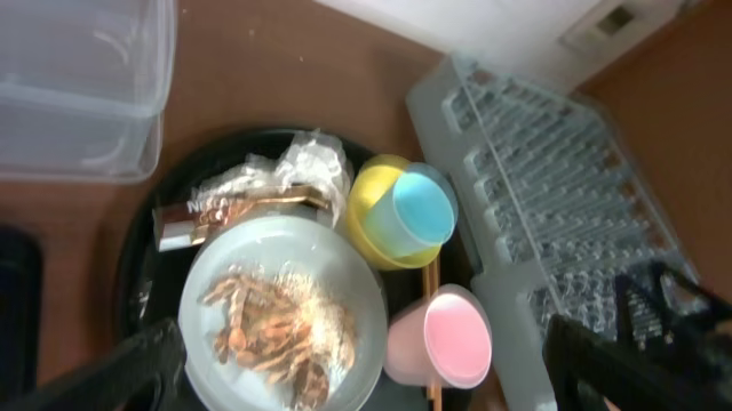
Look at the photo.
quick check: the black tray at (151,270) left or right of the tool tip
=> Left.
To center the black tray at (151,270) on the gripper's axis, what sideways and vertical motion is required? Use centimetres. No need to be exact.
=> 17 centimeters to the left / 10 centimeters down.
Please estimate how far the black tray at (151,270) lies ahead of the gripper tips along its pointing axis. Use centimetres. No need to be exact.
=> About 17 centimeters.
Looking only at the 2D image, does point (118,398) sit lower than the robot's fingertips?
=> Yes.
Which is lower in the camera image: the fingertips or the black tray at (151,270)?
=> The fingertips.
